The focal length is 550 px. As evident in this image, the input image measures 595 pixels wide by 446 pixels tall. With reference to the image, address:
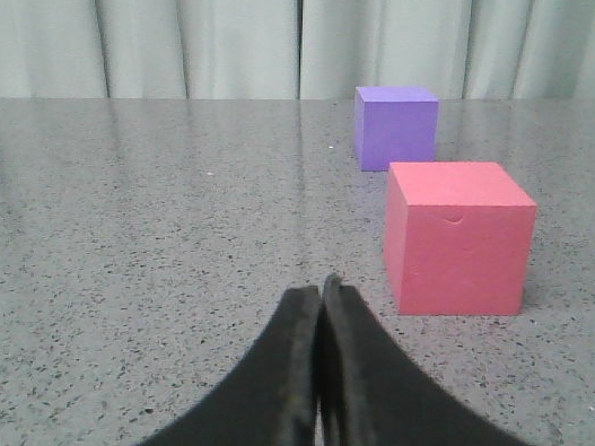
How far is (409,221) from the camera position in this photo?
25.6 cm

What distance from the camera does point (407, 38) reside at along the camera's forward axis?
0.665 m

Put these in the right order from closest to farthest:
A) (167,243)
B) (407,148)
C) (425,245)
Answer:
(425,245) → (167,243) → (407,148)

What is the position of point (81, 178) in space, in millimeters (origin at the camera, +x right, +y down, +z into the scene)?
(-169, -35, 446)

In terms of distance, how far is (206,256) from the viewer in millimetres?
332

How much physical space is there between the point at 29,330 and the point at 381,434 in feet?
0.815

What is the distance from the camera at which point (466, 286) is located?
271mm

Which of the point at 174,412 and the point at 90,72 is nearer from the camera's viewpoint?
the point at 174,412

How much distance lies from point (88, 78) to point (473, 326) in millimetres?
571

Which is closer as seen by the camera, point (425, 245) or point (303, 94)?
point (425, 245)

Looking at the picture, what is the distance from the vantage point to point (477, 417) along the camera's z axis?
6.6cm

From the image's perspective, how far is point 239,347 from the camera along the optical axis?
257 millimetres

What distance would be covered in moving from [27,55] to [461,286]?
0.597 metres

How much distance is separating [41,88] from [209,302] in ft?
1.682

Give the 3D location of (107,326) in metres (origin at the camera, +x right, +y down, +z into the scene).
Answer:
(-0.090, 0.049, 0.271)

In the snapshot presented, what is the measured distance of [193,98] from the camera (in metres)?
0.697

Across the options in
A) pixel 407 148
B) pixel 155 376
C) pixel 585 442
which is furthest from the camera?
pixel 407 148

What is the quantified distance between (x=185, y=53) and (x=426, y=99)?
13.80 inches

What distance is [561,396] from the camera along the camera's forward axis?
22.8 cm

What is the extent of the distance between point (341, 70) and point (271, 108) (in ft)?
0.352

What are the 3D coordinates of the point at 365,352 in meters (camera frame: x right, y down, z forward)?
(0.010, 0.019, 0.084)

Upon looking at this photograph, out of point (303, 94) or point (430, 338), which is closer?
point (430, 338)

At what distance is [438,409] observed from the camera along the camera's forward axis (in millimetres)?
68
